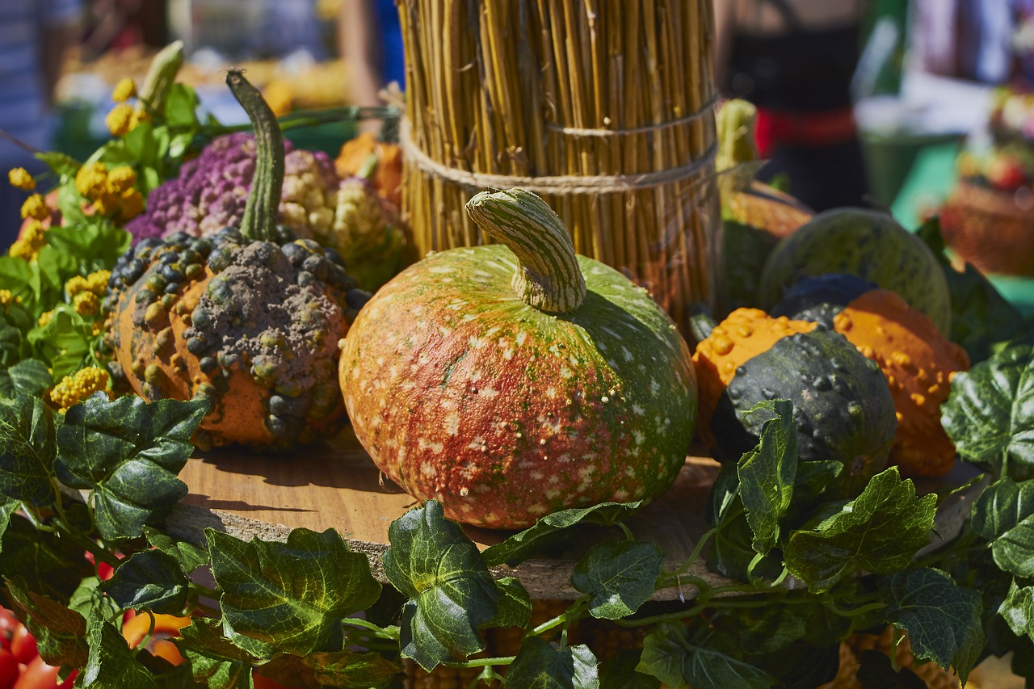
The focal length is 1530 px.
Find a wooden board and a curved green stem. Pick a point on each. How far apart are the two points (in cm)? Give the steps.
Wooden board: at (377, 503), depth: about 82.5 cm
Curved green stem: at (264, 161), depth: about 89.0 cm
Difference in the image plane: about 20.6 cm
Depth difference = 89.0 - 82.5 = 6.5 cm
Total distance = sqrt(difference in the image plane^2 + depth difference^2) = sqrt(20.6^2 + 6.5^2) = 21.6 cm
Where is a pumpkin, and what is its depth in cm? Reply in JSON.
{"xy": [236, 316], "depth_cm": 84.2}
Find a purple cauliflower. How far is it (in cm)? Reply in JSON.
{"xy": [229, 188], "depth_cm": 93.5}
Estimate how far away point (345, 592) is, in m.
0.74
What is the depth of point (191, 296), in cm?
84.7
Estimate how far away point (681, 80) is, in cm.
89.4
